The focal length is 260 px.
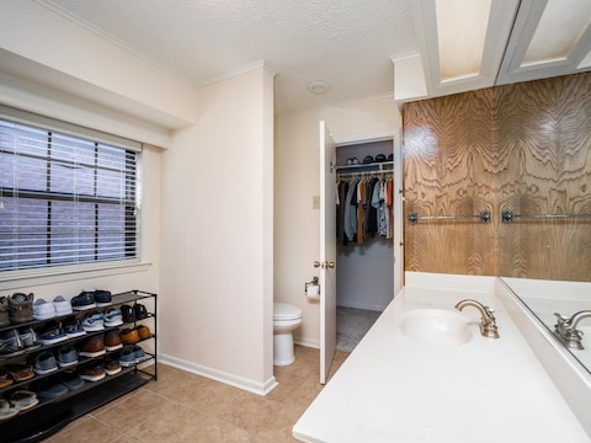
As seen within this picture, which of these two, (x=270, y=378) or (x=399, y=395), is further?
(x=270, y=378)

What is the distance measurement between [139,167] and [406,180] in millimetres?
2156

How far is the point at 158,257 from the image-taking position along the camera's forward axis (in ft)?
8.14

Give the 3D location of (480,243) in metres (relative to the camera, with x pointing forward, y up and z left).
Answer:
(1.46, -0.13, -1.14)

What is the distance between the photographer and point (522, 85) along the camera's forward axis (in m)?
1.17

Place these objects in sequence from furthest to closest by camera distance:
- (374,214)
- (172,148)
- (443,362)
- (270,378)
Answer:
1. (374,214)
2. (172,148)
3. (270,378)
4. (443,362)

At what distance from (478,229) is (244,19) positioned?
72.0 inches

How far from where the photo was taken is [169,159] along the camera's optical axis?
2417 mm

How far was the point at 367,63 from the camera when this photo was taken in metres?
1.80

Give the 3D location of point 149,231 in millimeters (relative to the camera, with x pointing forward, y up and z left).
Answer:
(2435, -89, 1205)

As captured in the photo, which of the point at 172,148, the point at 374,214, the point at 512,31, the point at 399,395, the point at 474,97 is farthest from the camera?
the point at 374,214

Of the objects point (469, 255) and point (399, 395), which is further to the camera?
point (469, 255)

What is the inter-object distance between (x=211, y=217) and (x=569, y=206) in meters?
2.08

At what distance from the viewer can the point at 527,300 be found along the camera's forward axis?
97 centimetres

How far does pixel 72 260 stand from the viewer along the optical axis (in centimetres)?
205

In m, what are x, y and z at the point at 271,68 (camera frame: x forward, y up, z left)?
(1.94, 1.11, 0.14)

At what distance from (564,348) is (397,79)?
170 centimetres

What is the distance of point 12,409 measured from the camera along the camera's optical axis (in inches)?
61.6

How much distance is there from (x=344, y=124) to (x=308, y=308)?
69.8 inches

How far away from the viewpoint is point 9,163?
179cm

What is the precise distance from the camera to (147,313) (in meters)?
2.19

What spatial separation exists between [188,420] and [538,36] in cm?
256

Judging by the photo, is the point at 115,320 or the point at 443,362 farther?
the point at 115,320
